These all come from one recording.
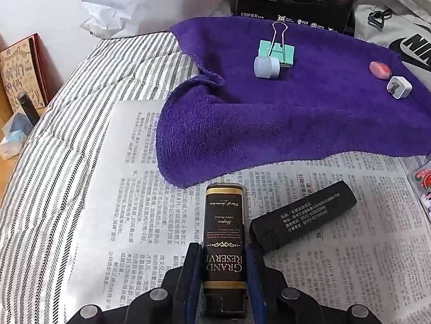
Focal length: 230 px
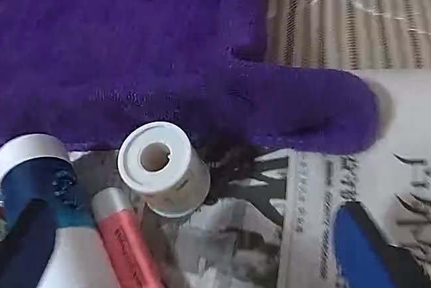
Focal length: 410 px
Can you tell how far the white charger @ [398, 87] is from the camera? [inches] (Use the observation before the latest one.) 8.7
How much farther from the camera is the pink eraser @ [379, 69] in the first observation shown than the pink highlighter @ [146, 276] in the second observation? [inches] 4.1
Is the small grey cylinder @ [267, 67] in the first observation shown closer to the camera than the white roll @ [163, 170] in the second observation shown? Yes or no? no
